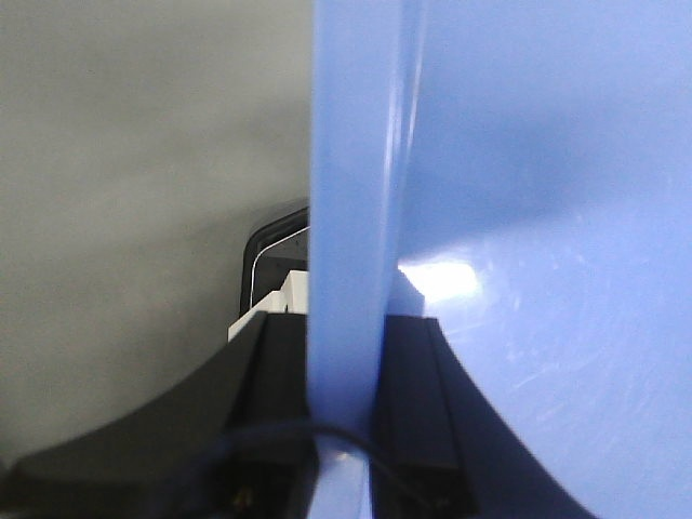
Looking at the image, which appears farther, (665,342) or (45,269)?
(45,269)

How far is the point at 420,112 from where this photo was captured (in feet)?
0.452

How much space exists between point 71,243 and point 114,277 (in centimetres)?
9.5

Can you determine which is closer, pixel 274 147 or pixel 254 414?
pixel 254 414

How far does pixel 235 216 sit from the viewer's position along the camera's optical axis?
1043 mm

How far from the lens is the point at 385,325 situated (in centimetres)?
10.1

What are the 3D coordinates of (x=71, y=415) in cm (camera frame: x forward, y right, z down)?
(105.9, -51.5, 35.5)

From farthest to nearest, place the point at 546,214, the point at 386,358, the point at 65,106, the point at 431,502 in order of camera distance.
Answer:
the point at 65,106
the point at 546,214
the point at 386,358
the point at 431,502

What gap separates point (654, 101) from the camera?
134mm

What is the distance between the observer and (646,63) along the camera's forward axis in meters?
0.132

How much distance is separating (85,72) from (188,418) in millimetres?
989

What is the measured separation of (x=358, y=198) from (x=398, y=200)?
6.8 centimetres

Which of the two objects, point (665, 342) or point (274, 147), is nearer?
point (665, 342)

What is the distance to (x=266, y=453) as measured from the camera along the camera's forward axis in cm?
7.6

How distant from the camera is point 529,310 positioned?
14.9 centimetres

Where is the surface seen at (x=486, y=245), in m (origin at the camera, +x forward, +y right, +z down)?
(0.145, 0.041, 0.003)

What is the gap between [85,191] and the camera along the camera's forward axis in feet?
3.138

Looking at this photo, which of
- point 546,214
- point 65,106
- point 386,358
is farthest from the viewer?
point 65,106

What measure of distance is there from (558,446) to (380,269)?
125mm

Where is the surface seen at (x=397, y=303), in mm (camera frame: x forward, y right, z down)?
(151, 18, 19)

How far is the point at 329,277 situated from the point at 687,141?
0.113m

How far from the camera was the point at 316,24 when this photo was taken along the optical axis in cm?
7.5

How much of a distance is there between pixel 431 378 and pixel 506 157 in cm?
7.5
